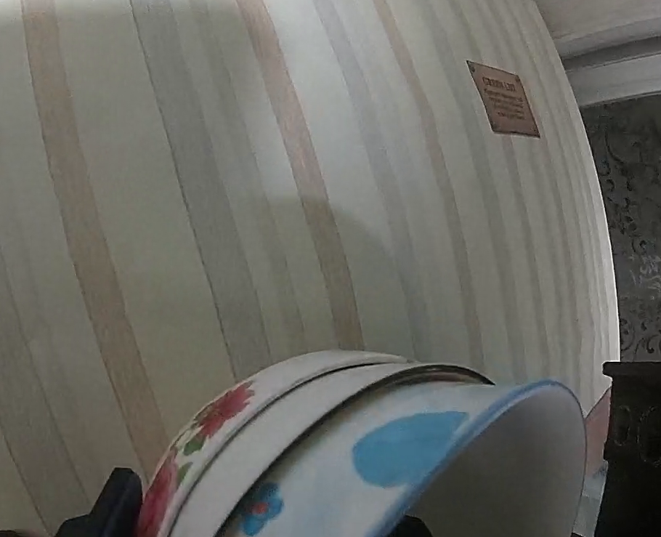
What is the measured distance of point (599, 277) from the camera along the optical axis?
0.361 m

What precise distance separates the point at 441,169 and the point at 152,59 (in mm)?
146

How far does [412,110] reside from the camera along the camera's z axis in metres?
0.216

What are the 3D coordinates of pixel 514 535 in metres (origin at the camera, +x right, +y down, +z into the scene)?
(0.065, 0.080, 0.118)

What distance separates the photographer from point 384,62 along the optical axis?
210mm

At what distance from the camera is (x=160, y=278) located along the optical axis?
0.445 feet

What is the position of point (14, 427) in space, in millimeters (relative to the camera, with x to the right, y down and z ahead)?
(-93, 44, 102)

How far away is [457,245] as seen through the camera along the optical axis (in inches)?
8.87

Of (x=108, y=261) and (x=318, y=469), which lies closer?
(x=318, y=469)

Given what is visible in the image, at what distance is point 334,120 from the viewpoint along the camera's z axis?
185 mm

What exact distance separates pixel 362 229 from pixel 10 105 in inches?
5.56

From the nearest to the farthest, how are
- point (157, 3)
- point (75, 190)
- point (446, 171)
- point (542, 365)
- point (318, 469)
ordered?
point (318, 469) < point (75, 190) < point (157, 3) < point (446, 171) < point (542, 365)

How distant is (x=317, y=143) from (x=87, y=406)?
131 millimetres

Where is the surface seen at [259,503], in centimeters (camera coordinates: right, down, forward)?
(-1.1, 3.9, 6.6)

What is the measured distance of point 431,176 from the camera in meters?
0.219

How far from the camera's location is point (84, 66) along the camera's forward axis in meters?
0.126

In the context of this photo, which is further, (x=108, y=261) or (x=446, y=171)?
(x=446, y=171)

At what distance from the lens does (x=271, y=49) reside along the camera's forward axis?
17.1 centimetres

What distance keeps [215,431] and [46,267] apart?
75 mm

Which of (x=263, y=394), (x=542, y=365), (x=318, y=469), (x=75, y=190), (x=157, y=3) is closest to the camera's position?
(x=318, y=469)

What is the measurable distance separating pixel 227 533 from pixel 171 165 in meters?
0.117

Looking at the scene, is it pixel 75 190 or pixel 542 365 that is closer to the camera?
pixel 75 190
